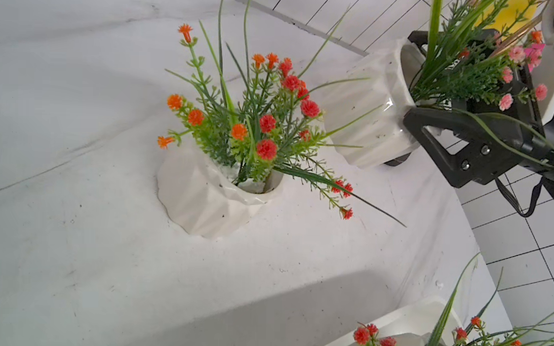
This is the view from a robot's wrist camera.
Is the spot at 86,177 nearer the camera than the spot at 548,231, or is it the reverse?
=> the spot at 86,177
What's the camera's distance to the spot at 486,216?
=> roughly 73.0 centimeters
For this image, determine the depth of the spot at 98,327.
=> roughly 22.9 centimeters
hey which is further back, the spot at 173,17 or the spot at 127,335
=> the spot at 173,17
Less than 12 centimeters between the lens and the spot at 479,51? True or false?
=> false
